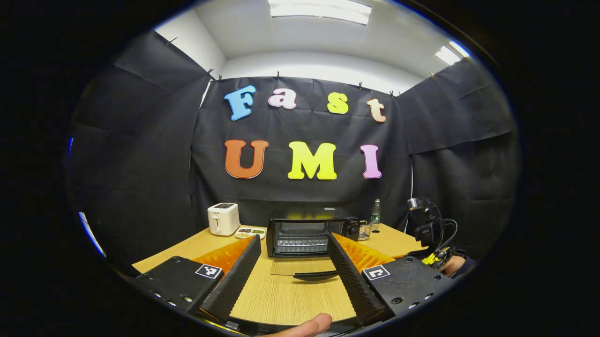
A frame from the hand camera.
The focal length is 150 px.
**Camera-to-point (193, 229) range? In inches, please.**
32.3 inches

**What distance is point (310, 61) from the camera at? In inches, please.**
45.1 inches

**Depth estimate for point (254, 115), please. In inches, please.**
38.9 inches

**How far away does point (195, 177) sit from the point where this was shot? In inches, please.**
34.5 inches

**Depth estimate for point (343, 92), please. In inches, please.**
42.6 inches

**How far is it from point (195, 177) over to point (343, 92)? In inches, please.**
55.0 inches

